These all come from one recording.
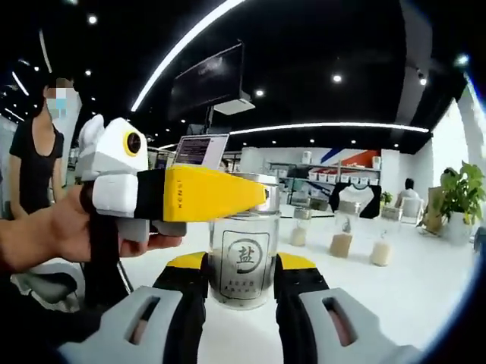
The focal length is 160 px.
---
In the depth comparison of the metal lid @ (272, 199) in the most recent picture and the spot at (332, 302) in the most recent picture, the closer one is the spot at (332, 302) in the most recent picture.
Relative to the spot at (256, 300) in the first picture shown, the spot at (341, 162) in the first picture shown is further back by 4.339m.
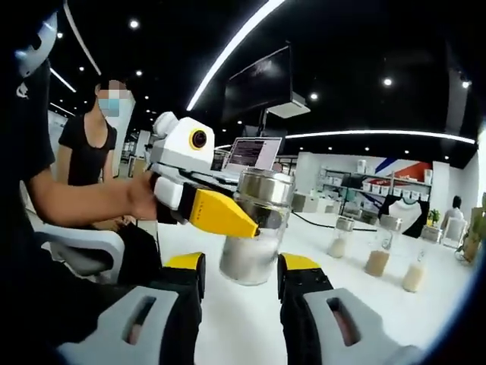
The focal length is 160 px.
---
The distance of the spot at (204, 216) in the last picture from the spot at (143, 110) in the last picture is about 6.728m.
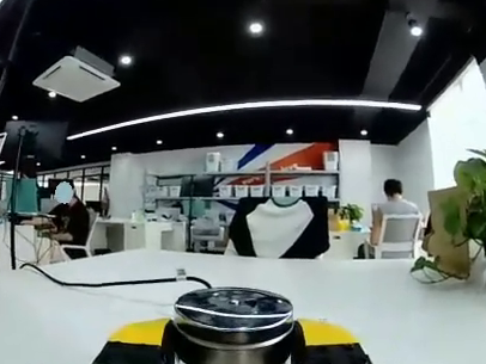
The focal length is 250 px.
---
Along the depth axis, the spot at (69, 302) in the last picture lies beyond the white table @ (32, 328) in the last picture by 0.117m.
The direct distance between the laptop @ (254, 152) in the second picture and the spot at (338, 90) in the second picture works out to 2.908m.
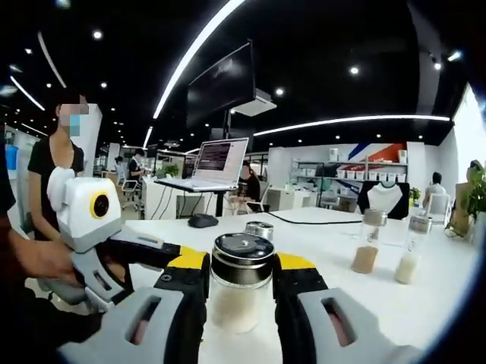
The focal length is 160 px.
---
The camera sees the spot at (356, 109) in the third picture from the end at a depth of 2.678m.
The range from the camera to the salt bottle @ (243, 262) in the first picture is 0.085m.
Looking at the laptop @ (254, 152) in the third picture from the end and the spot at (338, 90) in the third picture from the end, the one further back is the spot at (338, 90) in the third picture from the end.
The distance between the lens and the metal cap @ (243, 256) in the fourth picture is 0.092m.
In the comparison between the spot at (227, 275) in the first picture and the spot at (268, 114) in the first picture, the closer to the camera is the spot at (227, 275) in the first picture.
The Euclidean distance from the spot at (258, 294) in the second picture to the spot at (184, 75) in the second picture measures 4.171m.
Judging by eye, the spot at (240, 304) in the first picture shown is 0.086m from the camera.
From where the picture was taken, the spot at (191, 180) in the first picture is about 0.067m away.
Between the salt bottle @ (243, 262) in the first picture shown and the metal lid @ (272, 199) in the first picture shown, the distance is 0.041m.
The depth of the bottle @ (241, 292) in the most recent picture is 0.090m.
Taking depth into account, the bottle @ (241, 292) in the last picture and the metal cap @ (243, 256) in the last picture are 0.029m apart.
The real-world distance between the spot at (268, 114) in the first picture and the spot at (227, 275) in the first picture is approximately 4.539m.
